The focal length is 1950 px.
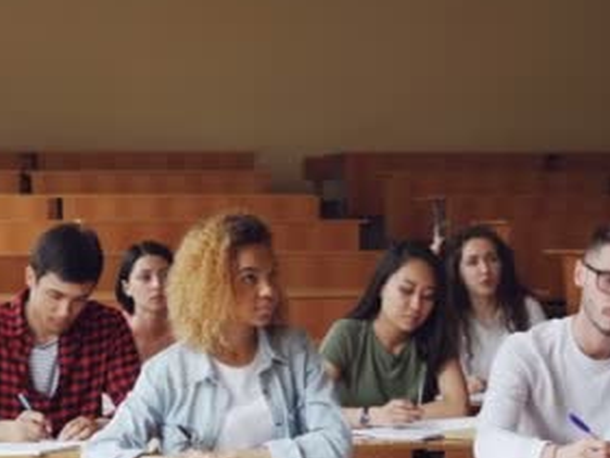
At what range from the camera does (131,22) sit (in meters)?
11.8

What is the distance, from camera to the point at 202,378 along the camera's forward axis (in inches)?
146

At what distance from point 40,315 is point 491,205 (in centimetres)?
465

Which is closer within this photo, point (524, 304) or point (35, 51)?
point (524, 304)

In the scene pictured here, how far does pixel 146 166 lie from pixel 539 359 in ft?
24.0

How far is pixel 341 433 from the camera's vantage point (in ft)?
12.1

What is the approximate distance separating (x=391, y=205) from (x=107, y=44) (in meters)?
2.92

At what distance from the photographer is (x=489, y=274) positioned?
5.84 metres

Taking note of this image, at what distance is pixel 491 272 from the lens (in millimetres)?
5841

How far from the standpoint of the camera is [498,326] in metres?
5.91

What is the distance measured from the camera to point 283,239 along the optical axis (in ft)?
27.1

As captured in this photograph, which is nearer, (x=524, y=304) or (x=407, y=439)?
(x=407, y=439)

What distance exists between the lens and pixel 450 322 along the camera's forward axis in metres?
5.59

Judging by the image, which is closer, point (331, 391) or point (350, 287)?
point (331, 391)

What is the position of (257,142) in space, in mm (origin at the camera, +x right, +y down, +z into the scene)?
(-295, -537, 12062)

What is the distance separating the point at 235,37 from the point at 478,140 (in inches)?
66.4

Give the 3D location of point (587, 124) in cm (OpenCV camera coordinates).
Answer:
(182, -67, 1252)

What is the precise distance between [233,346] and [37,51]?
8.23m

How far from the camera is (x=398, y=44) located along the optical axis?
12.3m

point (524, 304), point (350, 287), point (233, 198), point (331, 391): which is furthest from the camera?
point (233, 198)

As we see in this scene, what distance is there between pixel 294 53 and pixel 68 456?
8.31 metres

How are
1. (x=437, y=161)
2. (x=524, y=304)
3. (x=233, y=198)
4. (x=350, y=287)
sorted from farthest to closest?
(x=437, y=161)
(x=233, y=198)
(x=350, y=287)
(x=524, y=304)

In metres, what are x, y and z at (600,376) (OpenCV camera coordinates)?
(0.62, 0.31, 4.06)
